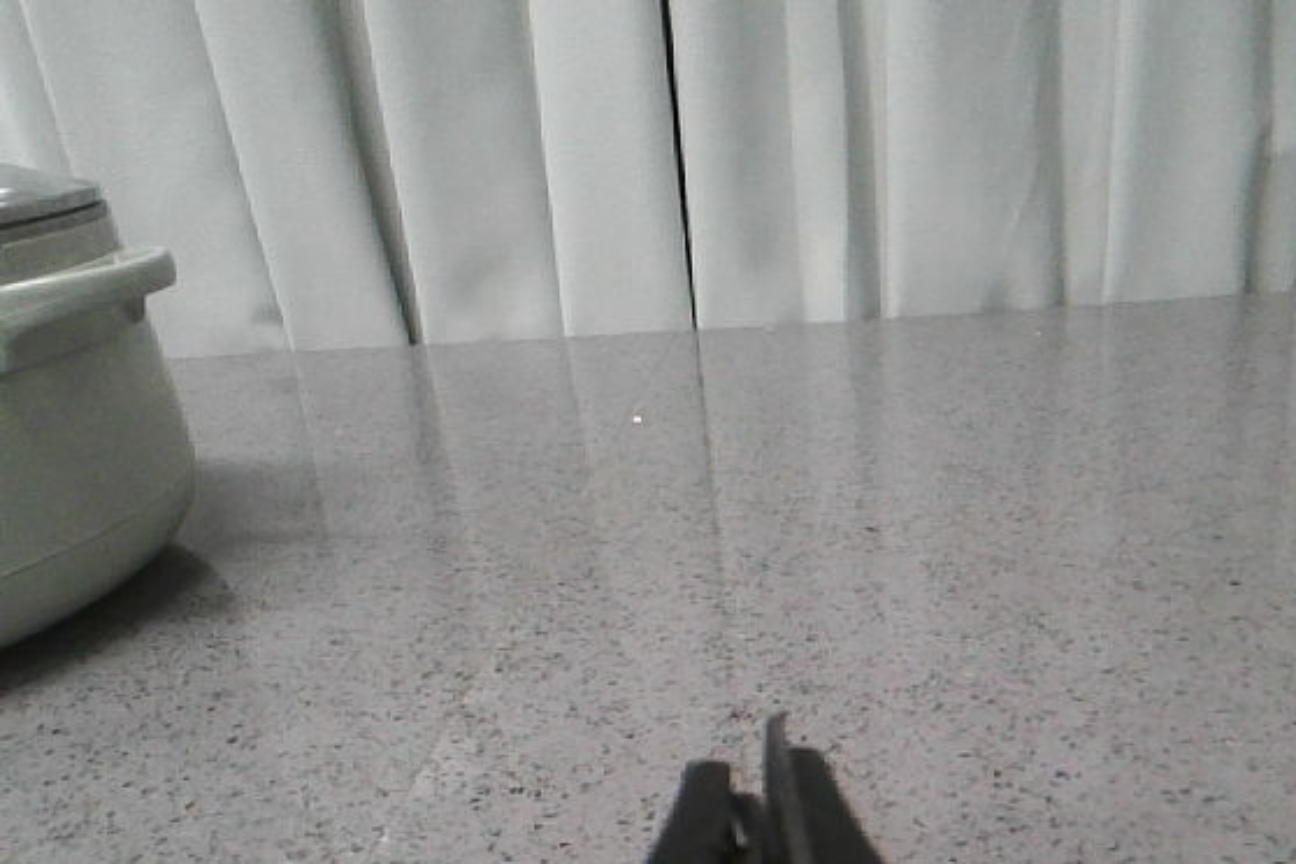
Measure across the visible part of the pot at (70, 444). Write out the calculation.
Actual size ≈ 14.2 cm
Edge pixels: (98, 191), (98, 598)
Apparent size = 598 - 191 = 407 px
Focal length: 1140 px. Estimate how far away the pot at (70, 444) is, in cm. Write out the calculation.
Depth = focal length · actual size / apparent size = 1140 · 14.2 / 407 = 39.8 cm
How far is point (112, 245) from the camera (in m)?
0.401
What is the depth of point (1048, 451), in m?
0.494
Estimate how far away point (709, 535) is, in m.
0.439
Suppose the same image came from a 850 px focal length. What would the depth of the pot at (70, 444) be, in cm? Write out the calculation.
Depth = focal length · actual size / apparent size = 850 · 14.2 / 407 = 29.7 cm
